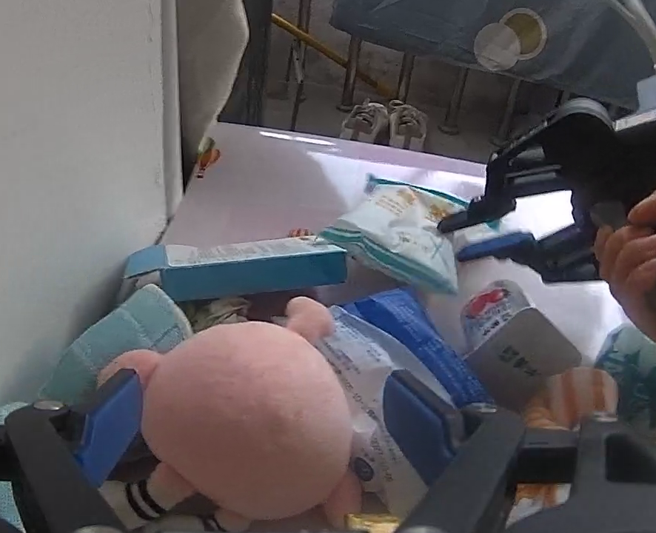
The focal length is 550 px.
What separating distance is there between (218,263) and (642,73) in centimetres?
135.0

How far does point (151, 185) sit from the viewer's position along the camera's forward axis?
0.37 meters

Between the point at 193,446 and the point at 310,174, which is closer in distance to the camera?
the point at 193,446

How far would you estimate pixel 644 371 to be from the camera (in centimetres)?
28.1

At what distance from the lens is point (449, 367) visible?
28.0cm

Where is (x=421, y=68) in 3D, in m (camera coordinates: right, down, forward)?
(0.265, -0.536, 1.436)

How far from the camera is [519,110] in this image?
1.45 meters

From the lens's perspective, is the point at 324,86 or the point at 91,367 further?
the point at 324,86

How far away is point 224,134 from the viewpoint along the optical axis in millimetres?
517

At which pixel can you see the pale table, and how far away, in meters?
(294, 168), 0.486 meters

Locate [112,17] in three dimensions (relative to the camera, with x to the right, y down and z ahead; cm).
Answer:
(-11.2, -13.4, 25.9)

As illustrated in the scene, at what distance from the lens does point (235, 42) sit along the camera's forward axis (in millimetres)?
424

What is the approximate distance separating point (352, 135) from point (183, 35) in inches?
35.46

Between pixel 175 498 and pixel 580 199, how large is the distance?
10.65 inches

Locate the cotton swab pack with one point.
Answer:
(393, 237)

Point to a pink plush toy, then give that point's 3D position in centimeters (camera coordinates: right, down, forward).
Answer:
(249,413), at (-3.2, 6.1, 22.4)

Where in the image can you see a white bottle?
[494,300]

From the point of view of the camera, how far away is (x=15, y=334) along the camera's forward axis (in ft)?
0.77

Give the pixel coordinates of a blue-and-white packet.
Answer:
(397, 345)

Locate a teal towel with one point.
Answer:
(124, 339)

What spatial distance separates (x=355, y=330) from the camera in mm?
302

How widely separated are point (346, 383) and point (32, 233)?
0.557 ft

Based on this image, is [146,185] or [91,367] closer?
[91,367]
